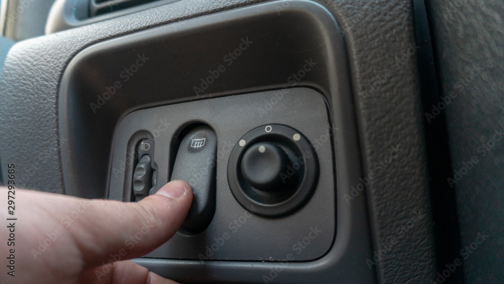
Prompt: Is pixel (347, 205) nearer the camera than pixel (160, 102) is? Reply YES or NO.
Response: YES

Prompt: Relative to the camera, is pixel (195, 120) nearer than the knob dial at (264, 166)? Reply YES or NO.
Response: NO

Prompt: what is distance of the mirror adjustment knob at (272, 170) to the camera
Report lengths in mm.
Response: 163 mm

Prompt: Need depth of pixel (168, 217) from the camera. Report lengths in mm.
Response: 161 mm

